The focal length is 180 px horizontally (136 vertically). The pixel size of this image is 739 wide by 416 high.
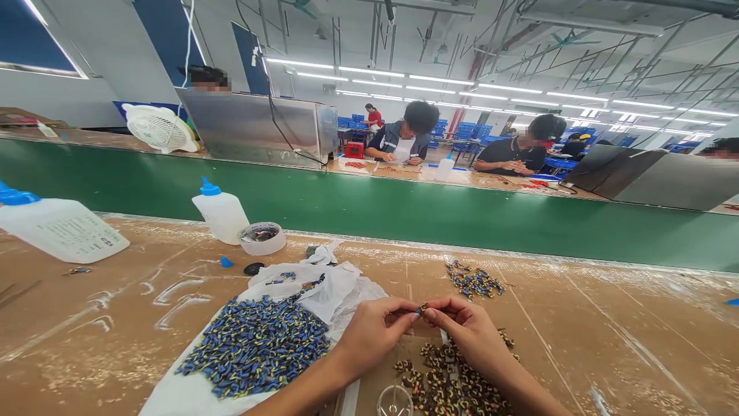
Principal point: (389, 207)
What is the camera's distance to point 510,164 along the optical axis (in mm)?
1361

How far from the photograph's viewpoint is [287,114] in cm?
85.0

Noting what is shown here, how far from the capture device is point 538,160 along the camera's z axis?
5.114 ft

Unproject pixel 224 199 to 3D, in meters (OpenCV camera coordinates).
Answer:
(-0.340, -0.023, 0.378)

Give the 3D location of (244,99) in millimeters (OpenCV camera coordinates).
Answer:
(-621, -614, 783)

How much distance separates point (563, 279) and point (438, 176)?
80.6 centimetres

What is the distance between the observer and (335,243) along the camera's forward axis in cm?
46.9

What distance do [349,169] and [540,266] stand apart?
1027 mm

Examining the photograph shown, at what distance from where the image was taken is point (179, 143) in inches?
40.58

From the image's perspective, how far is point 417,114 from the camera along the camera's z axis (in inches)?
42.13

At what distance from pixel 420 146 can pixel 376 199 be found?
2.396 ft

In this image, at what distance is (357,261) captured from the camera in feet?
1.380

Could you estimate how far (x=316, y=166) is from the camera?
3.365 feet

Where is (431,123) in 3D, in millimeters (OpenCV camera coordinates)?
(277, -719, 1177)

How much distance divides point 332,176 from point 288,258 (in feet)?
2.480

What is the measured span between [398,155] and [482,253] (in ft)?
4.772

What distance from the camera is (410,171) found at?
48.98 inches
